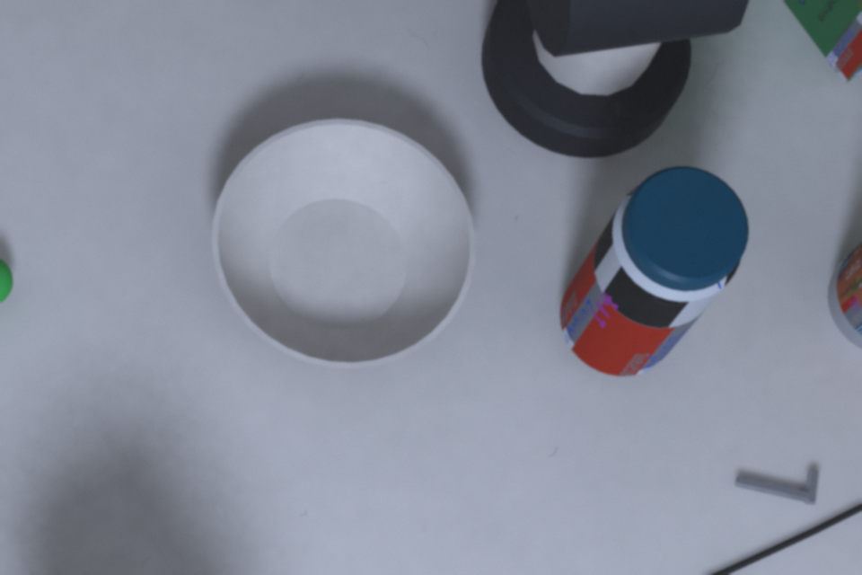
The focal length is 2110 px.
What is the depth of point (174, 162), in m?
1.091
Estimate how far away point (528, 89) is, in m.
1.095
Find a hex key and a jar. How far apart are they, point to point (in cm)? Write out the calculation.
Hex key: at (783, 490), depth ≈ 107.5 cm
Jar: at (654, 270), depth ≈ 95.1 cm
Gap in the image plane ≈ 13.6 cm
Depth gap = 107.5 − 95.1 = 12.4 cm
Straight-line distance = √(gap in the image plane² + depth gap²) = √(13.6² + 12.4²) = 18.4 cm
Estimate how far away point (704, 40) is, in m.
1.159
